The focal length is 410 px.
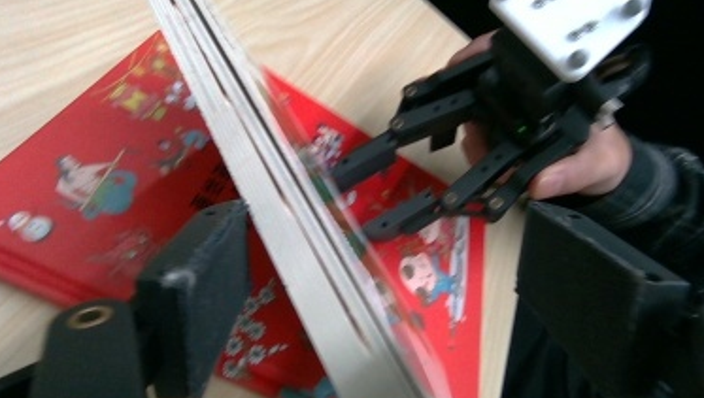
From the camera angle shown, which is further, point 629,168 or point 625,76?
point 629,168

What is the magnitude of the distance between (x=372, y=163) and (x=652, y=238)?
231 millimetres

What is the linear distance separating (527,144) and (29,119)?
0.24 metres

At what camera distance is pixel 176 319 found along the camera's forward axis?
65 mm

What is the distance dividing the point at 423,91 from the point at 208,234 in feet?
0.60

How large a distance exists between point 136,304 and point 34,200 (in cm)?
13.0

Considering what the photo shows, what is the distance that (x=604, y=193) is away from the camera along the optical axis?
277 millimetres

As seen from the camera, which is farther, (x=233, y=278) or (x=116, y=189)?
(x=116, y=189)

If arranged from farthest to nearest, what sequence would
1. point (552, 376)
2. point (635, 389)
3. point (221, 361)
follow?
point (552, 376) > point (221, 361) > point (635, 389)

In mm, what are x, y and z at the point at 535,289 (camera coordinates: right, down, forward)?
(41, 20, 93)

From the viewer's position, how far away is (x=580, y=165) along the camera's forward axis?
0.22m

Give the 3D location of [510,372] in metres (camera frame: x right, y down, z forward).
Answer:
(0.127, 0.139, 0.327)

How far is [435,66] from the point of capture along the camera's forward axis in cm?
40.0

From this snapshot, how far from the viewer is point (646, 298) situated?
66mm

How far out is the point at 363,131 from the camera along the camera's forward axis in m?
0.30

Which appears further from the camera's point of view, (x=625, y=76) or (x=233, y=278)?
(x=625, y=76)

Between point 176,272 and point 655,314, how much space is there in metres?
0.08

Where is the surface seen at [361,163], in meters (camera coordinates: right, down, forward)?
(0.005, -0.020, 0.224)

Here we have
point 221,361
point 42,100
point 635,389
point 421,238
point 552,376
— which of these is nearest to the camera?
point 635,389

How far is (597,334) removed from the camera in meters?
0.07

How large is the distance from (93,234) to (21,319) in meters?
0.04

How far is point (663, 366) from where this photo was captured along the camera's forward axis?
2.70 inches

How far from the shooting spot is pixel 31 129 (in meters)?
0.18
